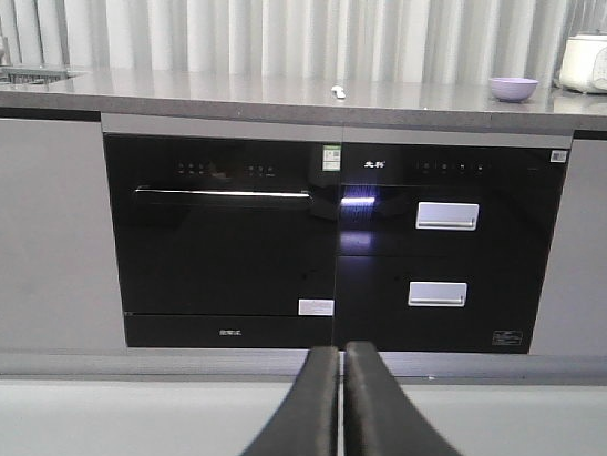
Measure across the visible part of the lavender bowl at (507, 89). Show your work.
Actual size ~ 11.1 cm
Endpoints: (491, 89), (534, 89)
Apparent size = 534 - 491 = 43 px
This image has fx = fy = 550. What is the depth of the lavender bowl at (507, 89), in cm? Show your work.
Distance = focal length * actual size / apparent size = 550 * 11.1 / 43 = 142.0 cm
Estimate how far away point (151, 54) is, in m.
1.879
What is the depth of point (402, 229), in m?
1.461
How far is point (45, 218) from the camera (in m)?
1.385
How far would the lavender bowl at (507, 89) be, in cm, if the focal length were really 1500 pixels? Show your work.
Distance = focal length * actual size / apparent size = 1500 * 11.1 / 43 = 387.2 cm
